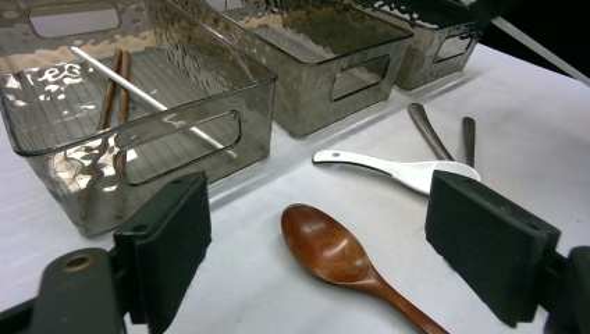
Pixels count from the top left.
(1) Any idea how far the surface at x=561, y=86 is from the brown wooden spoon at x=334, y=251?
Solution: roughly 48.0 cm
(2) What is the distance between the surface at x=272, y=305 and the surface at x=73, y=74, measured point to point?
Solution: roughly 33.1 cm
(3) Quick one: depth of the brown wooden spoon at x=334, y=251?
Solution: roughly 18.9 cm
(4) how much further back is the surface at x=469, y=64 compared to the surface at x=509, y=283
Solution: roughly 39.6 cm
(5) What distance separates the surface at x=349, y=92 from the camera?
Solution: roughly 32.5 cm
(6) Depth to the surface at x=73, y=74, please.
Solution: roughly 32.9 cm
